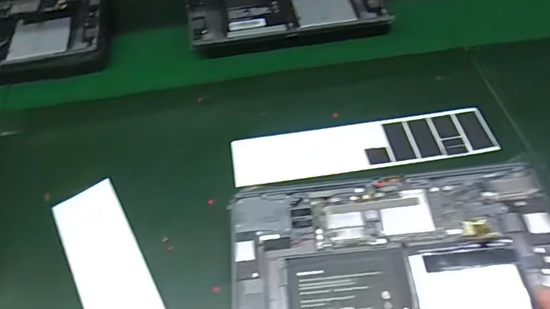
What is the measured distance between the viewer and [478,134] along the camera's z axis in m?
0.455

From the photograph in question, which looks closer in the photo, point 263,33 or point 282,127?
point 282,127

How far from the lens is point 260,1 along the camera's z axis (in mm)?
577

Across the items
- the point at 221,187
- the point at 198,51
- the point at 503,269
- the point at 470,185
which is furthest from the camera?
the point at 198,51

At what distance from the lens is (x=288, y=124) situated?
47.9 centimetres

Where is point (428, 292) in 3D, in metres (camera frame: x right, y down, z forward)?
(0.115, 0.103, 0.327)

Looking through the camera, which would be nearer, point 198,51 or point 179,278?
point 179,278

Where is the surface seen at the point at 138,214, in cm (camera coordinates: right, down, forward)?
(-13.3, 5.8, 41.2)

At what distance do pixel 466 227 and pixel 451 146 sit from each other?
0.121m

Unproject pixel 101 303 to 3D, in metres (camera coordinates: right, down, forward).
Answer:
(-0.147, 0.126, 0.363)

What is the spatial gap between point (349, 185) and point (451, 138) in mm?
147

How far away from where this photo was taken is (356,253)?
35.2 cm

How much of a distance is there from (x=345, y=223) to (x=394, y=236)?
4.0 centimetres

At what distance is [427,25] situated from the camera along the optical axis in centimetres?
94.6

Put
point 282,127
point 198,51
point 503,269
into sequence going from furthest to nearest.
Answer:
point 198,51 → point 282,127 → point 503,269

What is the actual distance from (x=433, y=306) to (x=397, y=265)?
37 mm

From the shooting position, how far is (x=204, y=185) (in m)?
0.432

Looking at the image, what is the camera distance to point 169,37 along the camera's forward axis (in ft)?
1.771

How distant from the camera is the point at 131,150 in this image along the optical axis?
1.480ft

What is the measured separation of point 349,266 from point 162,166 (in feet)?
0.708

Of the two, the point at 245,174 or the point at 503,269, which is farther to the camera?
the point at 245,174

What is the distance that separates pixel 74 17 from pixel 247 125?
0.308 m

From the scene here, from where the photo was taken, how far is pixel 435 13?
932 millimetres
